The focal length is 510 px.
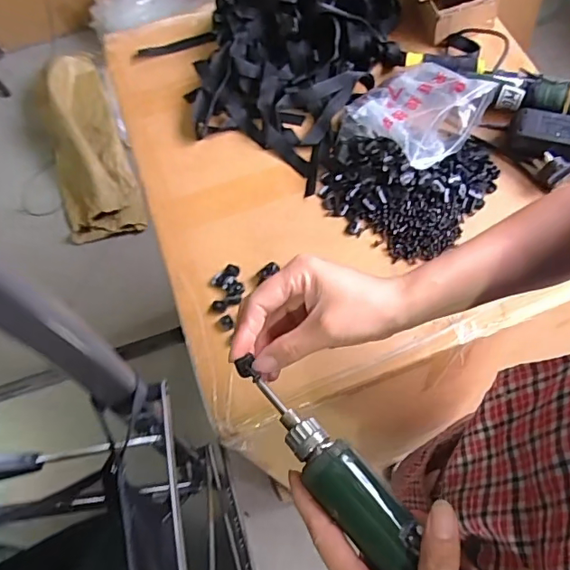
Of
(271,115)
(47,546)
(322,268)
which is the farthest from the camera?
(271,115)

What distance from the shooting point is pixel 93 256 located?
5.759 ft

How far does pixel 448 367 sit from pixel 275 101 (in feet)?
1.473

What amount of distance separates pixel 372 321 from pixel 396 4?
660 millimetres

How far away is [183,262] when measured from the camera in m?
0.681

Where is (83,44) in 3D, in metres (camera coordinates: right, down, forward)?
(-0.761, -0.925, 2.236)

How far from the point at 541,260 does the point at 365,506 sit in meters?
0.239

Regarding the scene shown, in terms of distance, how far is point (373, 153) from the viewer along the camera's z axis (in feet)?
2.334

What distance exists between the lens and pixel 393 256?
2.135 ft

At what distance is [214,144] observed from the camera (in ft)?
2.536

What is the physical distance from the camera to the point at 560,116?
2.166 ft

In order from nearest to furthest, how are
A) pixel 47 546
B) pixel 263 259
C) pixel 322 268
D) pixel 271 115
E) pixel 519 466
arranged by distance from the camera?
pixel 519 466 < pixel 322 268 < pixel 47 546 < pixel 263 259 < pixel 271 115

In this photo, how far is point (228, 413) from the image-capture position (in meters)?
0.584

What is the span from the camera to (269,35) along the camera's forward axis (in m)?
0.805

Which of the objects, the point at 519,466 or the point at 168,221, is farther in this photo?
the point at 168,221

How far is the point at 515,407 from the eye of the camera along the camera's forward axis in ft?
0.963

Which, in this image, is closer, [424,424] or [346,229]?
[346,229]

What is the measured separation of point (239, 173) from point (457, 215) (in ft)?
0.994

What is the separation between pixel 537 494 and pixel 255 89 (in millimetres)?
690

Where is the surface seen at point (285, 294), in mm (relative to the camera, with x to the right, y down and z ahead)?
(4, 8, 359)

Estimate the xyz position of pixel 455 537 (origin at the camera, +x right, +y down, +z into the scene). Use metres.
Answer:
(0.095, 0.140, 0.260)

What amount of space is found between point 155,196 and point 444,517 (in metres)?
0.580

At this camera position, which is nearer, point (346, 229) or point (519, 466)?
point (519, 466)
